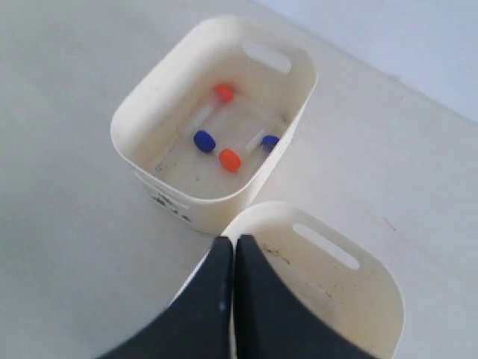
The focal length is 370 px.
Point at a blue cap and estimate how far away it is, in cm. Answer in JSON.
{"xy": [205, 142], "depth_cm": 54.9}
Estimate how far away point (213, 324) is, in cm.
6.9
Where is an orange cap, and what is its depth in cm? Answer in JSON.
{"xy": [231, 162], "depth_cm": 53.7}
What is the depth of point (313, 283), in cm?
47.2
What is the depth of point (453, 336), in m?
0.450
